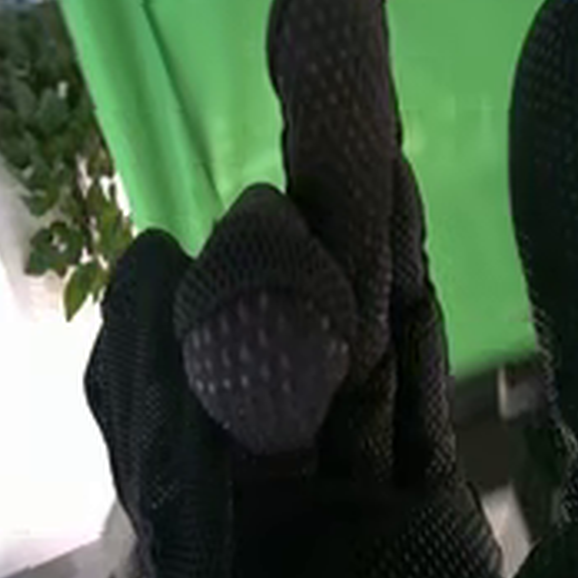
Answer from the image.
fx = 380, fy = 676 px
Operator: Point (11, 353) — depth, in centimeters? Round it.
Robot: Somewhere near 269 centimeters.
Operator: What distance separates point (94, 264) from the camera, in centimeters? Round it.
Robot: The depth is 289 centimeters.
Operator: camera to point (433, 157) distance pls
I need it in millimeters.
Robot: 1169 millimeters from the camera.
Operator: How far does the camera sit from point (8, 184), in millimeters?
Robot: About 2646 millimeters.
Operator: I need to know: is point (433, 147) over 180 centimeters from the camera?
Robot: No
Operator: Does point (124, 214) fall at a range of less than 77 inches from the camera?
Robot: No
